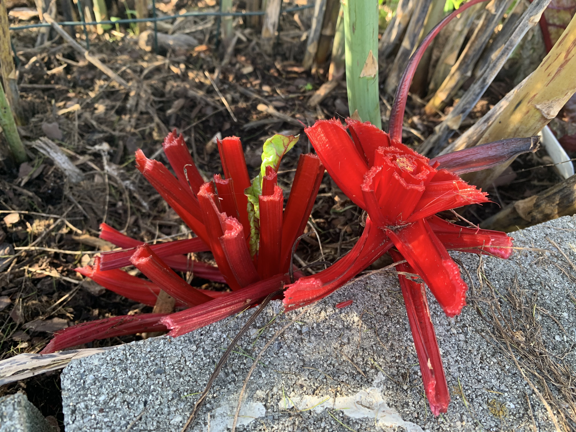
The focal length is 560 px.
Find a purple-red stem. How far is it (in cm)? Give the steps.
Pixel: (236, 174)
Edges: (228, 136), (249, 237)
Apparent span = √((249 - 228)² + (237 - 136)²) = 103 px
Physical span ≈ 8.6 cm
Depth = focal length × physical span / apparent span = 560 × 8.6 / 103 = 46.8 cm
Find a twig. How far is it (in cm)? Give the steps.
Pixel: (86, 53)
Edges: (44, 16), (129, 88)
Apparent span = √((129 - 44)² + (88 - 16)²) = 111 px
Physical span ≈ 13.8 cm
Depth = focal length × physical span / apparent span = 560 × 13.8 / 111 = 69.6 cm
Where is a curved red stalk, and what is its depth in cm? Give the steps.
Pixel: (424, 339)
Edges: (398, 253), (443, 412)
Apparent span = √((443 - 398)² + (412 - 253)²) = 165 px
Physical span ≈ 11.7 cm
Depth = focal length × physical span / apparent span = 560 × 11.7 / 165 = 39.7 cm
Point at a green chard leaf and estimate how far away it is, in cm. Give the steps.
Pixel: (256, 189)
Edges: (250, 253), (280, 135)
Apparent span = √((280 - 250)² + (253 - 135)²) = 122 px
Physical span ≈ 9.5 cm
Depth = focal length × physical span / apparent span = 560 × 9.5 / 122 = 43.6 cm
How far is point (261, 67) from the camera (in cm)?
73.1
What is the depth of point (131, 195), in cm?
61.9
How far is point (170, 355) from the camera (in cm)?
41.7
